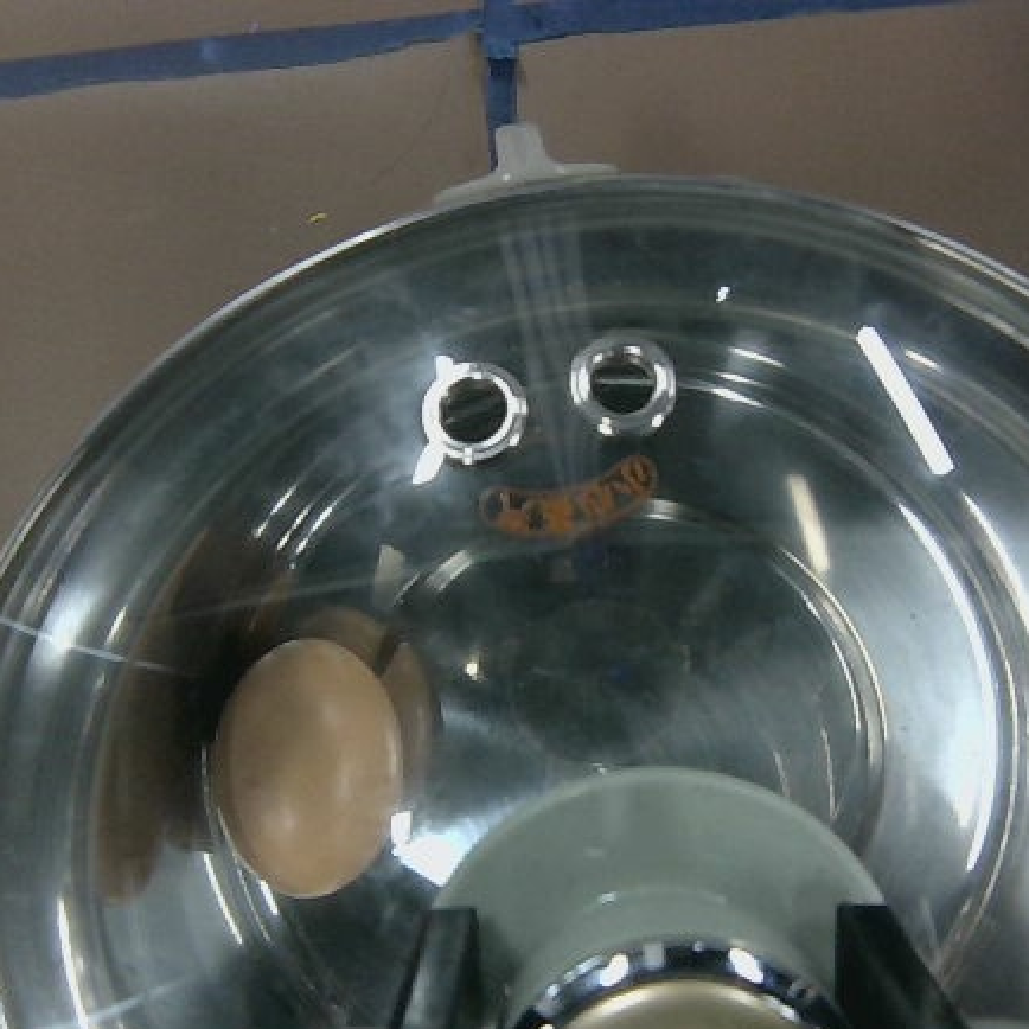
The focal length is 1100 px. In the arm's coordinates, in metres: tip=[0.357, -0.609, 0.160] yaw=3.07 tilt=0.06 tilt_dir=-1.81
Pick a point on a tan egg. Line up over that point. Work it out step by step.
Tan egg: at (309, 736)
Spot straight below the gripper: (650, 966)
Error right in the image ≈ -0.068 m
Error up in the image ≈ 0.018 m
Image right, in the arm's axes = (cos(yaw), sin(yaw)) = (cos(3.07), sin(3.07)) = (-0.997, 0.072)
Image up, in the arm's axes = (-sin(yaw), cos(yaw)) = (-0.072, -0.997)
Move = error right × image right + error up × image up = -0.068 × (-0.997, 0.072) + 0.018 × (-0.072, -0.997) = (0.067, -0.023) m
New position = tip + move = (0.357, -0.609) + (0.067, -0.023) = (0.424, -0.632) m
Distance to move = √(0.067² + (-0.023)²) = 0.071 m
Lined up before the move (within 0.02 m)? 0.071 ≥ 0.02, so no
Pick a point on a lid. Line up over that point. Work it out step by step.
Lid: at (620, 473)
Spot straight below the gripper: (650, 966)
Error right in the image ≈ 0.002 m
Error up in the image ≈ 0.074 m
Image right, in the arm's axes = (cos(yaw), sin(yaw)) = (cos(3.07), sin(3.07)) = (-0.997, 0.072)
Image up, in the arm's axes = (-sin(yaw), cos(yaw)) = (-0.072, -0.997)
Move = error right × image right + error up × image up = 0.002 × (-0.997, 0.072) + 0.074 × (-0.072, -0.997) = (-0.007, -0.074) m
New position = tip + move = (0.357, -0.609) + (-0.007, -0.074) = (0.350, -0.683) m
Distance to move = √((-0.007)² + (-0.074)²) = 0.074 m
Lined up before the move (within 0.02 m)? 0.074 ≥ 0.02, so no
